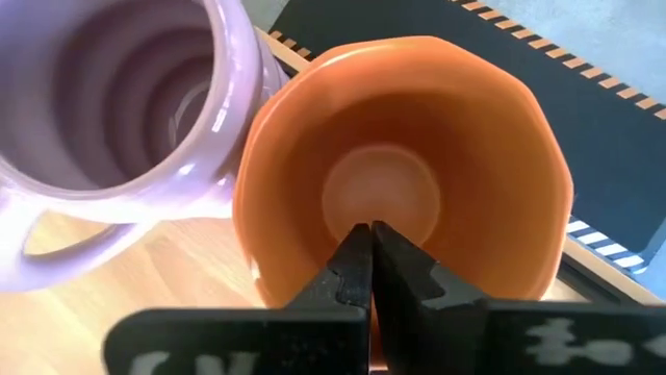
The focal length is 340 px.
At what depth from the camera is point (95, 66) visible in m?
0.132

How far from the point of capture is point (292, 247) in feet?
0.382

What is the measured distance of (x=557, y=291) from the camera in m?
0.301

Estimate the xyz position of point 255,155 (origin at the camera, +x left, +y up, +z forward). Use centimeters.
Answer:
(2.1, 0.9, 9.4)

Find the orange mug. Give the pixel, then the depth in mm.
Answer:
(401,166), 146 mm

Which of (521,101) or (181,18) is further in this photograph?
(181,18)

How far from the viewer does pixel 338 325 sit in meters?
0.035

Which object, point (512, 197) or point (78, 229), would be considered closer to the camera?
point (512, 197)

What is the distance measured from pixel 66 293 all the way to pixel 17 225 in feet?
1.070

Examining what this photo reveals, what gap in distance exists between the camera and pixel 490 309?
1.44 inches

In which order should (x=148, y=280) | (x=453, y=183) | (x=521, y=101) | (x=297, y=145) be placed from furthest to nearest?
(x=148, y=280)
(x=453, y=183)
(x=297, y=145)
(x=521, y=101)

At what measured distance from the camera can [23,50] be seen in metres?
0.108

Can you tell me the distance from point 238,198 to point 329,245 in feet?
0.196

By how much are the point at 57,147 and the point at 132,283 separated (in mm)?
275

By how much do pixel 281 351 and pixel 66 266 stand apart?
13.4 cm

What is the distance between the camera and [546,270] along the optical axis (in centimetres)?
9.2

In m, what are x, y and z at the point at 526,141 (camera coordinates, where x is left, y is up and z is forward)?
(-0.057, 0.013, 0.098)

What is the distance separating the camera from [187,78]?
0.167 m
